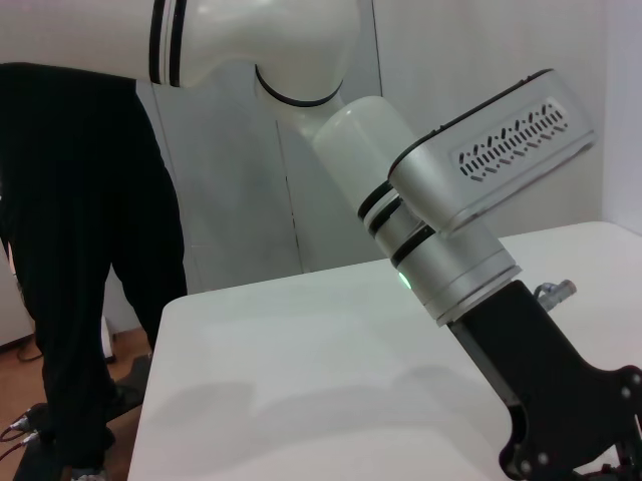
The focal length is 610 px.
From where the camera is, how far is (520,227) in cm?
129.7

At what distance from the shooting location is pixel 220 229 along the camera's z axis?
6.270 ft

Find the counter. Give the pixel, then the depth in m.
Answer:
(302, 372), 0.550 m

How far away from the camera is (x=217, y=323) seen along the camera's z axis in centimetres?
65.8

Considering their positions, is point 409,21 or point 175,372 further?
point 409,21

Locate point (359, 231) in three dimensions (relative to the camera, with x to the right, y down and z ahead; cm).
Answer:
(10.4, -3.5, 196.4)

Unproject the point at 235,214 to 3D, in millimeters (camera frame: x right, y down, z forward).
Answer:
(-288, -87, 1895)

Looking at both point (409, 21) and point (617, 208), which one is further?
point (409, 21)

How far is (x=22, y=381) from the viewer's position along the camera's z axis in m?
2.058

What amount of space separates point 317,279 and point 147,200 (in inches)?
29.85

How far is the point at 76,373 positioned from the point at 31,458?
1.130ft

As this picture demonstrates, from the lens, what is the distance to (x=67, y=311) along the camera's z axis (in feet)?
4.356

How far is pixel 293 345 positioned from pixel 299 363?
0.114ft

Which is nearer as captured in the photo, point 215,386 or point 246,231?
point 215,386

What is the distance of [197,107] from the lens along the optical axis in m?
1.761

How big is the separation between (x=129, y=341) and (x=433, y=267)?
195.8cm

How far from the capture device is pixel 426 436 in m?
0.454

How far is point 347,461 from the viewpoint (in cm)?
43.7
